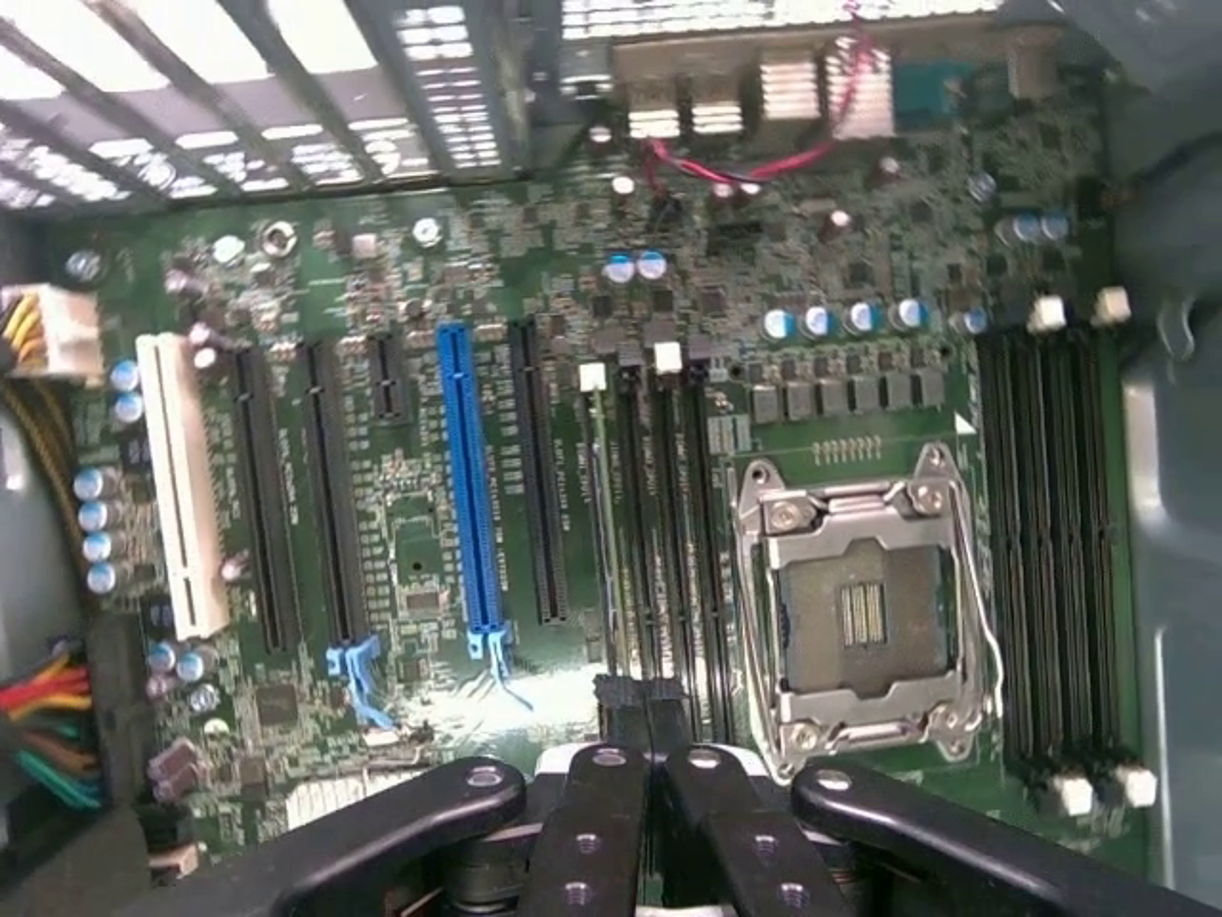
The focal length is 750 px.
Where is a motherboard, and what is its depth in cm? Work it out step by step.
Position in the image: (443, 459)
Edges: (91, 586), (1123, 470)
Apparent size = √((1123 − 91)² + (586 − 470)²) = 1038 px
Real size ≈ 32.1 cm
Depth = focal length × real size / apparent size = 750 × 32.1 / 1038 = 23.2 cm
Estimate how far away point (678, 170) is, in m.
0.228
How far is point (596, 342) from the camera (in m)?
0.225
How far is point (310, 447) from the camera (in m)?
0.223
